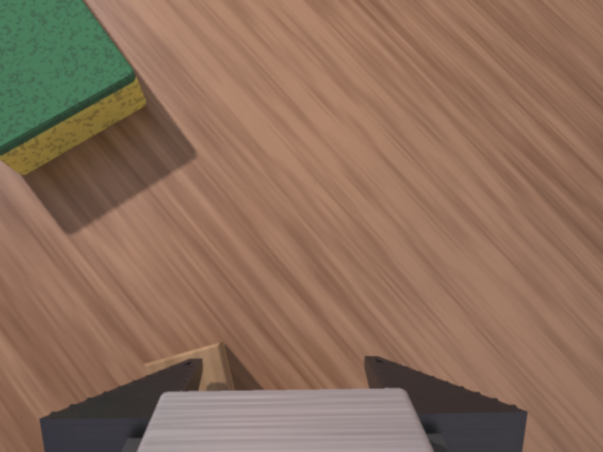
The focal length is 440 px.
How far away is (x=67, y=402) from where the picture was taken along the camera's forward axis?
193 mm

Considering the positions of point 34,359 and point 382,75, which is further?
point 382,75

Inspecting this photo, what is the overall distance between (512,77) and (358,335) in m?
0.179

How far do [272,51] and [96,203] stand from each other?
129 millimetres

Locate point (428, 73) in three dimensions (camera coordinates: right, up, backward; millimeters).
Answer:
(74, 89, -259)

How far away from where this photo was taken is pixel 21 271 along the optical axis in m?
0.203

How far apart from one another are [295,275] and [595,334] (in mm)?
159

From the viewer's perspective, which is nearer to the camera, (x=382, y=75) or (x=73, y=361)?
(x=73, y=361)

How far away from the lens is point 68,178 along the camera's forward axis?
0.713 ft

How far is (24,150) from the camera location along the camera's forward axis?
0.647 ft

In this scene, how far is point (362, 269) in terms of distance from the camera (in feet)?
0.738

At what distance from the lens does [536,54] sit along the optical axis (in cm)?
27.2

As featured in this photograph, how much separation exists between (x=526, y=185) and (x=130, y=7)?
0.803ft

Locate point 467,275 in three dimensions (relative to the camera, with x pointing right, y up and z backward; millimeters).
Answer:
(86, -26, -231)

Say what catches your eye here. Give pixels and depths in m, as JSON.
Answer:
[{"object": "sponge", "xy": [25, 72], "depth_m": 0.197}]

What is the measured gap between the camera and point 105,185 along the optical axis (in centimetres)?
21.9

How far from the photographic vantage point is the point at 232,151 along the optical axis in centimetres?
23.2
